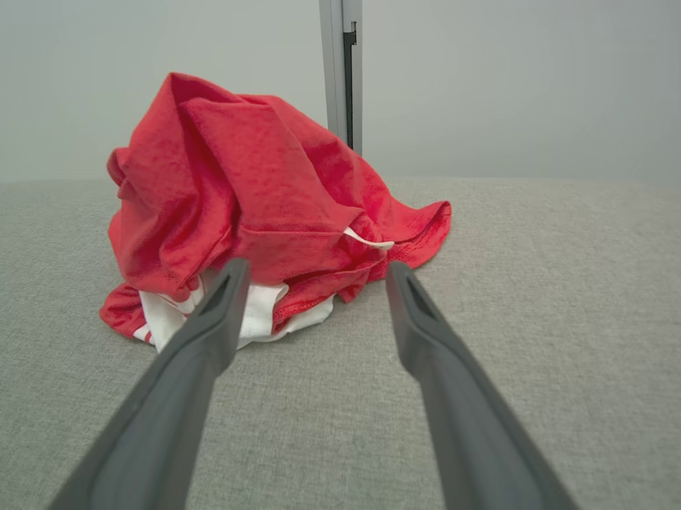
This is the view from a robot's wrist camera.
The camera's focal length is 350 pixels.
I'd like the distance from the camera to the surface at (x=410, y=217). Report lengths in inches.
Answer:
11.3 inches
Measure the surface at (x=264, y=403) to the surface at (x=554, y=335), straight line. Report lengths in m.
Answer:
0.164 meters
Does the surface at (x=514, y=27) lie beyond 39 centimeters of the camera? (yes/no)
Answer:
Yes
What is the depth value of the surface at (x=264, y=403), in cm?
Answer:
17.3 centimeters
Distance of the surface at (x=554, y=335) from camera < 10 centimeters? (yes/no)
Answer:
No
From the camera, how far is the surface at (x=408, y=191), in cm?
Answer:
36.1 centimeters
